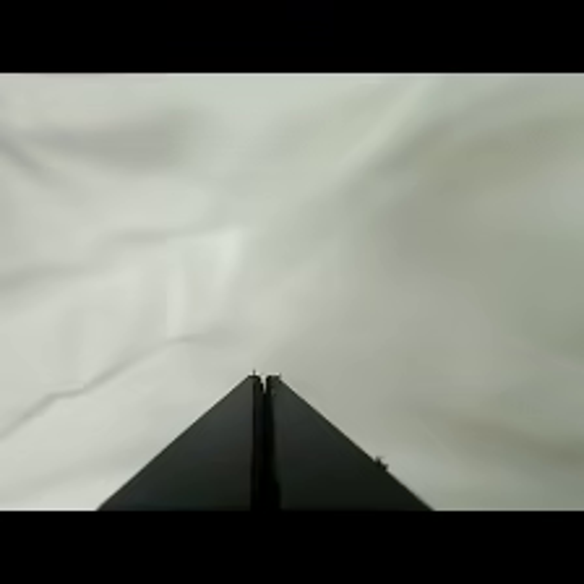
(1) How far is point x=314, y=340 from point x=79, y=311?
A: 84 mm
B: 129 mm
Solution: B
(2) How far does the camera sit from point x=202, y=217?
A: 140 mm
B: 432 mm
C: 246 mm
Solution: C
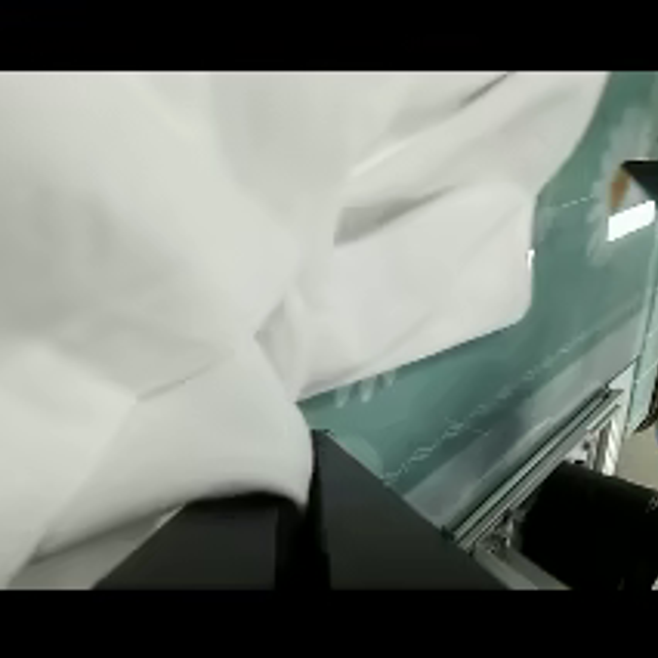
(3) How far is point x=319, y=396 from point x=610, y=372?
A: 191 mm
B: 437 mm
C: 289 mm
Solution: B
(4) How far does the camera sit from point x=637, y=217?
A: 614 mm
B: 1043 mm
Solution: A
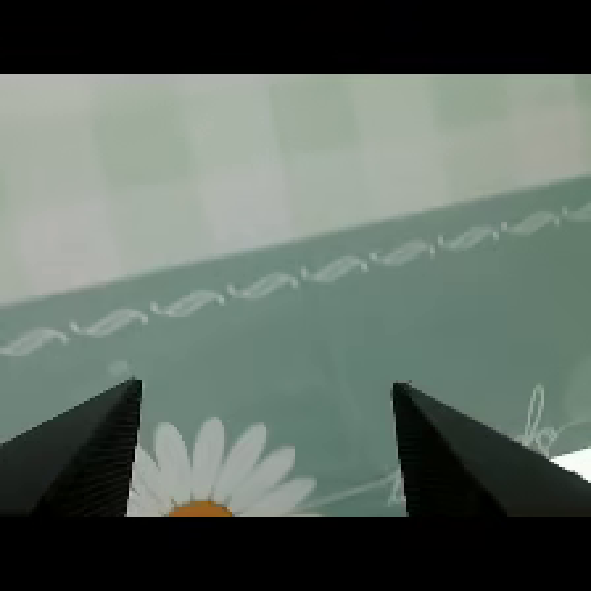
(5) How far is point x=587, y=402 from point x=494, y=104?
A: 164 mm
B: 320 mm
Solution: A
(6) How far does the camera sit from point x=494, y=104?
A: 221 mm
B: 315 mm
C: 450 mm
D: 641 mm
Solution: B
